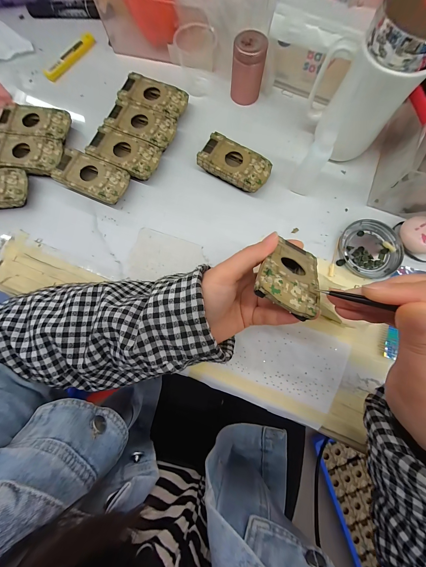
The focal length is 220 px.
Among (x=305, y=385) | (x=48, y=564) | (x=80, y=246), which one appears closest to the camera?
(x=48, y=564)

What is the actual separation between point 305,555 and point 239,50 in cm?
56.0

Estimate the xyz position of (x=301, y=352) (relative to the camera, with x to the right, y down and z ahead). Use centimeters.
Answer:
(10.8, 8.5, 26.6)

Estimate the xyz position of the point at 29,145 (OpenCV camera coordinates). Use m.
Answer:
(-0.254, -0.191, 0.300)

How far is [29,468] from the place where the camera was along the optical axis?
0.15m

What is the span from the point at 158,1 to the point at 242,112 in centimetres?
16.8

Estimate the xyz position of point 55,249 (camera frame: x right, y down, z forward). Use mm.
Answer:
(-216, -46, 297)

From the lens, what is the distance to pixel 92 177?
292 mm

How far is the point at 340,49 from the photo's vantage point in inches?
9.22

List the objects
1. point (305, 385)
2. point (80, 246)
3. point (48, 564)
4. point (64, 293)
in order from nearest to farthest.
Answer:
point (48, 564) → point (64, 293) → point (305, 385) → point (80, 246)

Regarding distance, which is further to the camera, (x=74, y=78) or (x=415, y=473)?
(x=74, y=78)

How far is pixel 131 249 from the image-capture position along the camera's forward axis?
0.30 metres

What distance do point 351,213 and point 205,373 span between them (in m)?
0.29

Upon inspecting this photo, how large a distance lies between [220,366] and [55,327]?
176 millimetres

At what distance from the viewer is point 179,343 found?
173mm

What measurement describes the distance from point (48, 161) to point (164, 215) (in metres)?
0.17

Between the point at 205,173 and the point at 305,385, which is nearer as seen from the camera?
the point at 305,385

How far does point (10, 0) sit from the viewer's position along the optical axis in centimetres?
37.8

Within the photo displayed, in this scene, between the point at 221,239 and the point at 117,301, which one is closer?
the point at 117,301

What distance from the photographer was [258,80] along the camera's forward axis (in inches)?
12.58

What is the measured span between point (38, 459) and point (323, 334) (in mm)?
296

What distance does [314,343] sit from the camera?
0.27 meters

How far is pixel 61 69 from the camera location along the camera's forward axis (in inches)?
13.74
